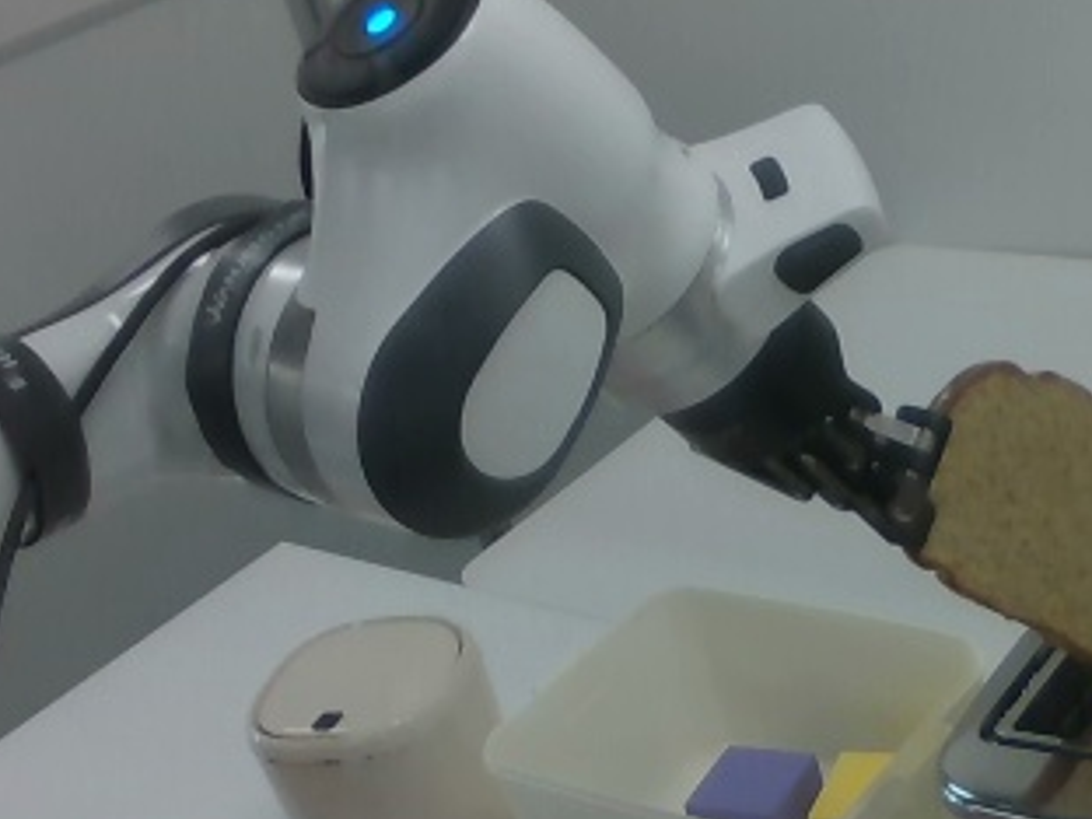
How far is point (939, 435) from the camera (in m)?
0.849
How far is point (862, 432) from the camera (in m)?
0.842
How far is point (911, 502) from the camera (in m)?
0.886
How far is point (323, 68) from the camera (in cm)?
67.7
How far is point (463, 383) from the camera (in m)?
0.665
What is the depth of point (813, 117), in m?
0.785
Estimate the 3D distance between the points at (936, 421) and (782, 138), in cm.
13.3
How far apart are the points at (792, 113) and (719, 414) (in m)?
0.115
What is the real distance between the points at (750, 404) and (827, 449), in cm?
6.5
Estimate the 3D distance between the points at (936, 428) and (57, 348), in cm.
33.3
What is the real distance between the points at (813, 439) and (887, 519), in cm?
7.6
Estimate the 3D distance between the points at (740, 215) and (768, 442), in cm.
9.8
